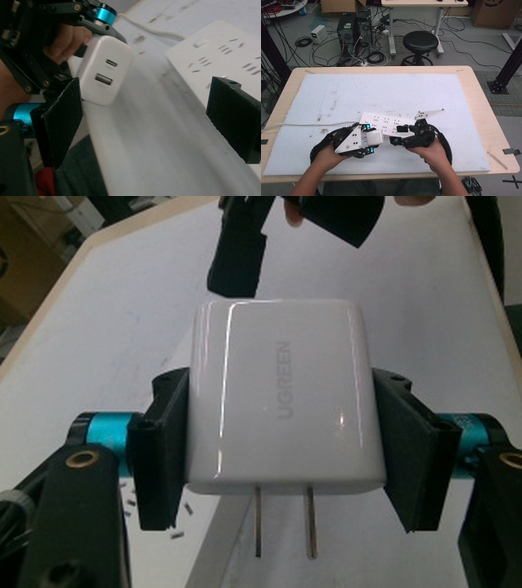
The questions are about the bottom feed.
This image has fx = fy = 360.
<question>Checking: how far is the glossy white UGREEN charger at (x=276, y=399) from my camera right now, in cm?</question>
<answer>8.8 cm</answer>
